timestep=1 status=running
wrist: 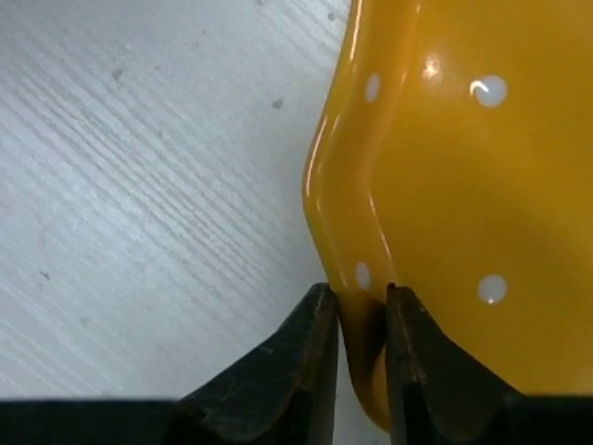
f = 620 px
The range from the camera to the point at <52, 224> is 0.16m.
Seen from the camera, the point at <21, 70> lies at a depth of 0.16m.
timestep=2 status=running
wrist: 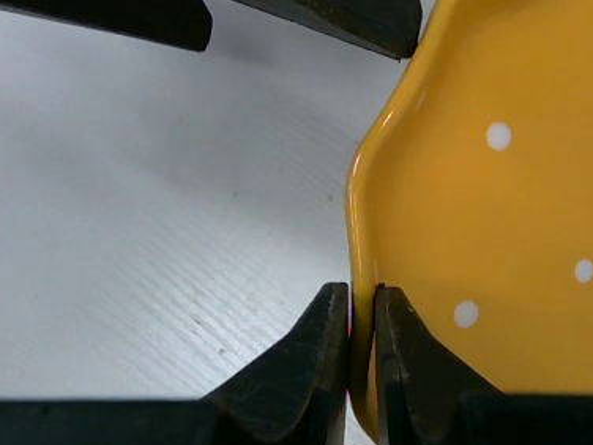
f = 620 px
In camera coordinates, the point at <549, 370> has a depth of 0.16m.
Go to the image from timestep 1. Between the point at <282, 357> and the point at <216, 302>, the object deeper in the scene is the point at <216, 302>.
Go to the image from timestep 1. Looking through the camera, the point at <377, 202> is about 0.15m away.
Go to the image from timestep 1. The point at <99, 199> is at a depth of 0.16m.
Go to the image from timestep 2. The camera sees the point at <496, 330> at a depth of 0.16m.
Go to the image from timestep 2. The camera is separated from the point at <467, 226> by 0.16m.
